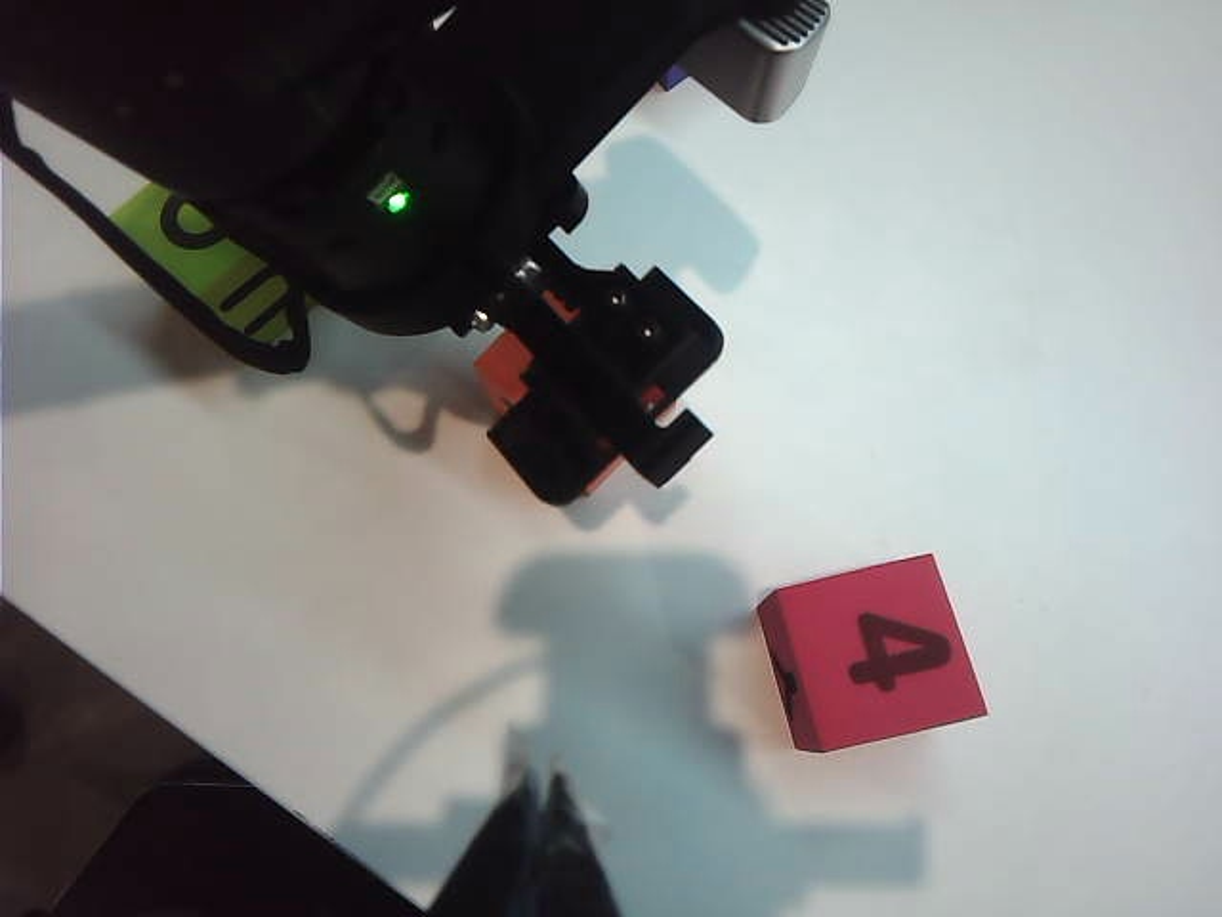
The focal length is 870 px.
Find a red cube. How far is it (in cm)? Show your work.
Pixel: (867, 650)
Endpoints: (851, 573), (889, 735)
Size in the image = sqrt((889 - 851)**2 + (735 - 573)**2) = 166 px
True size ~ 4.8 cm
Depth = focal length * true size / size in the image = 870 * 4.8 / 166 = 25.2 cm
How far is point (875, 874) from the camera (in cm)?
29.0
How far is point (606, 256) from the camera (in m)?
0.361
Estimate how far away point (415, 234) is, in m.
0.184
